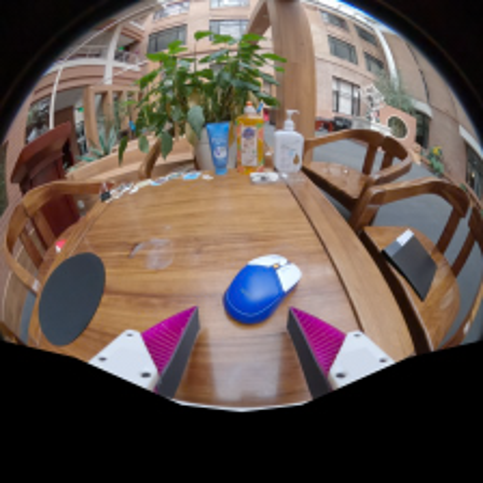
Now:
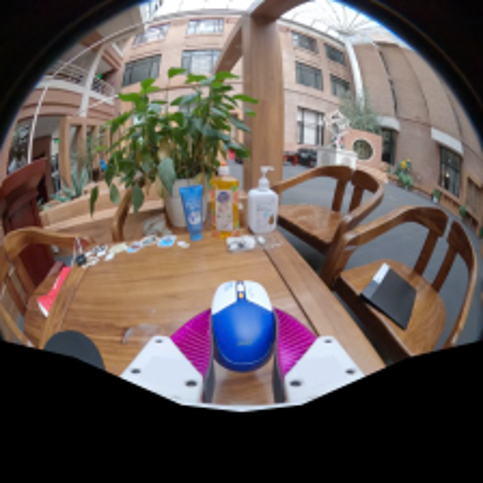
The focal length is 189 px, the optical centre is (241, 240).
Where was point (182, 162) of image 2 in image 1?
[212, 113]
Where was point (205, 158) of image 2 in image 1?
[236, 109]
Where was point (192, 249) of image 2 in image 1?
[216, 180]
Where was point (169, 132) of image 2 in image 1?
[199, 85]
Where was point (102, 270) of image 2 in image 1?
[124, 201]
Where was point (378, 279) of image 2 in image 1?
[401, 241]
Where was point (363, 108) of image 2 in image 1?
[397, 88]
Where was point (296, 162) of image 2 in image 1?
[331, 129]
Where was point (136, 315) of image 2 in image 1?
[150, 232]
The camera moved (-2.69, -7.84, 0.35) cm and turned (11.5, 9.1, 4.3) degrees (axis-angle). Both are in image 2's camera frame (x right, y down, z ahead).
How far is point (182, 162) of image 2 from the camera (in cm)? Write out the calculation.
Match in image 1: (212, 113)
Lens distortion: too large to triangulate
Depth by eye: about 85.9 cm
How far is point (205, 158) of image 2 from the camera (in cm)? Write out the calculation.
Match in image 1: (236, 109)
Lens distortion: too large to triangulate
Depth by eye: about 85.3 cm
